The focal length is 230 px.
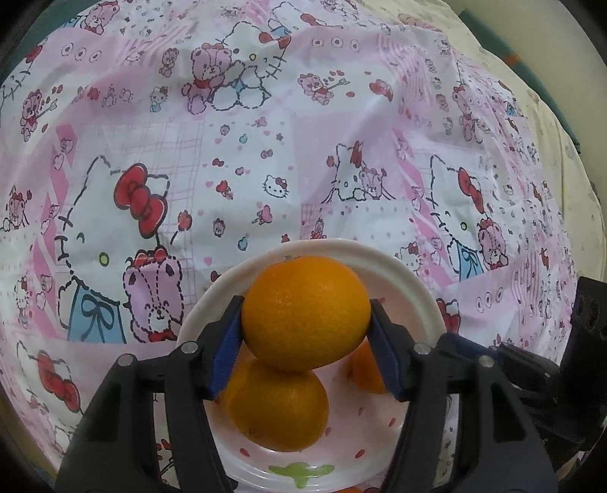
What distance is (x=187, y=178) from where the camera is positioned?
0.14 metres

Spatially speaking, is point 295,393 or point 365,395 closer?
point 295,393

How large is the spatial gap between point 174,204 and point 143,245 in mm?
33

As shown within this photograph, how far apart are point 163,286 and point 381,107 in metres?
0.23

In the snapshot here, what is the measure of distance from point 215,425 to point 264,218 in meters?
0.14

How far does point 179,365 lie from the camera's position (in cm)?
6.3

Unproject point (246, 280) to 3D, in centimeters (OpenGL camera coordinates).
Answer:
(-3.4, -2.1, -13.3)

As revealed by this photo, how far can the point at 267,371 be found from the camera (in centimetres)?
10.3

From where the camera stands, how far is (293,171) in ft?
0.53

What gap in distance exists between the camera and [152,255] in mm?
124

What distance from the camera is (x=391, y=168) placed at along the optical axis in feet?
0.67

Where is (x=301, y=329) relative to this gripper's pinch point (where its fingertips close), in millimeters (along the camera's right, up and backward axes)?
(-1, 2, 46)

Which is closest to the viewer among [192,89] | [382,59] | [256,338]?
[256,338]

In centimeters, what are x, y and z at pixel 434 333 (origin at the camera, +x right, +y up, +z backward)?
(10.3, -7.2, -15.5)

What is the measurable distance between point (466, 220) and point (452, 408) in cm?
20.4

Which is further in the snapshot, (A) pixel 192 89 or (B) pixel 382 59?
(B) pixel 382 59

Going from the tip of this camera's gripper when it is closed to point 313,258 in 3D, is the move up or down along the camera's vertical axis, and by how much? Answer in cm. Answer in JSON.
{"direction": "up", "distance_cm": 2.8}

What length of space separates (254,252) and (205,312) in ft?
0.16

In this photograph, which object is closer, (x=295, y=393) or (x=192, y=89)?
(x=295, y=393)

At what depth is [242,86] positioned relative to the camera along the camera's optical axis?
0.571ft

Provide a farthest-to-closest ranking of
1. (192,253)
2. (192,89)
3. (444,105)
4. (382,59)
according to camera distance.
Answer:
(444,105)
(382,59)
(192,89)
(192,253)

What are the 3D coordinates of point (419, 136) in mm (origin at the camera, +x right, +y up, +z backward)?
(132, 123, -225)

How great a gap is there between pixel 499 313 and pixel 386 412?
0.17 meters

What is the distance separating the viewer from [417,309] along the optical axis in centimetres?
16.0

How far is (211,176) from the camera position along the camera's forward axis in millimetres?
145

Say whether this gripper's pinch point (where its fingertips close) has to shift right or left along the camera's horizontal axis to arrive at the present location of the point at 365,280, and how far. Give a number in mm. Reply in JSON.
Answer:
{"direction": "right", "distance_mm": 43}

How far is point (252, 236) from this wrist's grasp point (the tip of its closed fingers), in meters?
0.05
